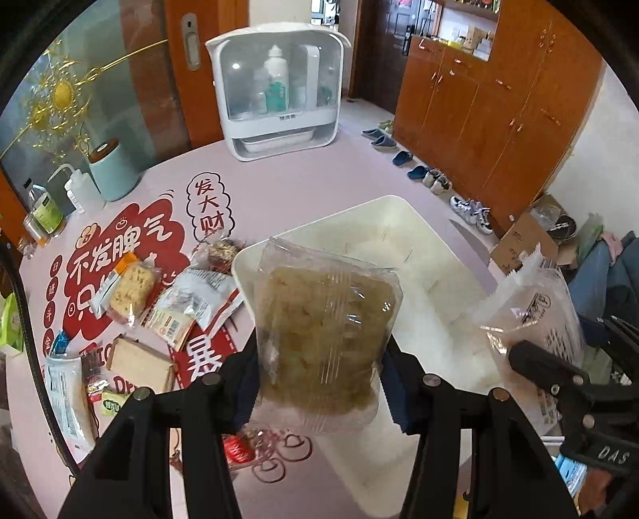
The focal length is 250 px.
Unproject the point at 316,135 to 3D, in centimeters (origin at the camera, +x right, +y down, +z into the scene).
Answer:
(-0.4, -30.9, 50.1)

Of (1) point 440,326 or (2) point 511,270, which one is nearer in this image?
(1) point 440,326

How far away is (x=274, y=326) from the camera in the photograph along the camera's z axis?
0.086m

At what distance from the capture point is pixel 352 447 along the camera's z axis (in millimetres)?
228

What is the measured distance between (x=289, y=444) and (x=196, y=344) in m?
0.172

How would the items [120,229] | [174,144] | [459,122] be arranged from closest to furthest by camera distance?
1. [120,229]
2. [174,144]
3. [459,122]

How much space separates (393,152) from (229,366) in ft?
6.990

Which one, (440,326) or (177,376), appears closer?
(177,376)

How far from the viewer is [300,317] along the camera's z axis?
3.33 inches

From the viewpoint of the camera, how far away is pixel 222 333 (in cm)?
29.7

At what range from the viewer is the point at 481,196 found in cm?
141.0

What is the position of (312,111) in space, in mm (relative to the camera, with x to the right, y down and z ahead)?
(-10, -322, 423)

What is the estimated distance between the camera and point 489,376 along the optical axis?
0.256 metres

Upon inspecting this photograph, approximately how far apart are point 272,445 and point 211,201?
0.412 m

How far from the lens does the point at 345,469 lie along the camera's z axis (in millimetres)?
214

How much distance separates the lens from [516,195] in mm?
1139

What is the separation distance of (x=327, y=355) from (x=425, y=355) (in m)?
0.262

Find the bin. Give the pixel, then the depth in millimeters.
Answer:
[403, 208], 320 millimeters
